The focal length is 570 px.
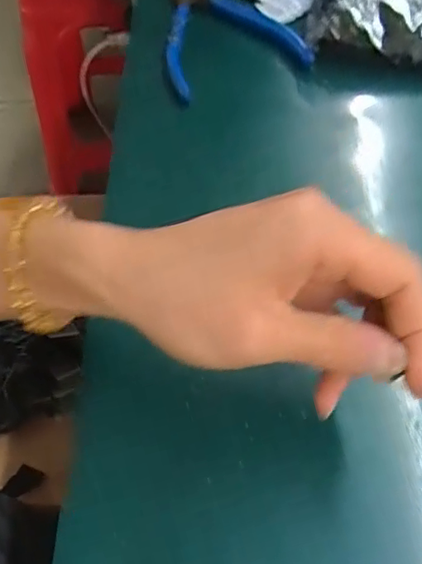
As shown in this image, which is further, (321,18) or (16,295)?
(321,18)

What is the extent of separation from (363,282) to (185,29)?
34.1 centimetres

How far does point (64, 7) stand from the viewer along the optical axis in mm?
1211

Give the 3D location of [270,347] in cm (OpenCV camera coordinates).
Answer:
(2.0, 2.4, 19.2)

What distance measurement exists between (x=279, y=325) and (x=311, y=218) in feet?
0.116

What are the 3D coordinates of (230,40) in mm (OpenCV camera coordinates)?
(13, -169, 469)

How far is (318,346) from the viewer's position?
0.643 ft

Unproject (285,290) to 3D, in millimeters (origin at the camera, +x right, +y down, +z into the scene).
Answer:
(25, 5, 199)

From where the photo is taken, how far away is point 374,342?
200 mm

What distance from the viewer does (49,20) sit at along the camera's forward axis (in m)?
1.244

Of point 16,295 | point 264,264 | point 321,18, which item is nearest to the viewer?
point 264,264

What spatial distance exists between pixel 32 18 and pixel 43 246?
1169 millimetres

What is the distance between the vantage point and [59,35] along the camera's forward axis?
47.97 inches

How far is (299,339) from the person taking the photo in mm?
193

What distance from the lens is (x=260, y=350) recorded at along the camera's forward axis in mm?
193

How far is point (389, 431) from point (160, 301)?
0.131 m

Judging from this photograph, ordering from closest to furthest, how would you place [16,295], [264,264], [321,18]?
1. [264,264]
2. [16,295]
3. [321,18]

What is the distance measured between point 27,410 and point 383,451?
0.467 m

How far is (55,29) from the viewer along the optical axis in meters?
1.250

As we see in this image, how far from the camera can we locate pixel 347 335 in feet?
0.652

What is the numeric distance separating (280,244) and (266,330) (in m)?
0.027

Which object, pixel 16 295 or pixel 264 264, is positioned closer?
pixel 264 264
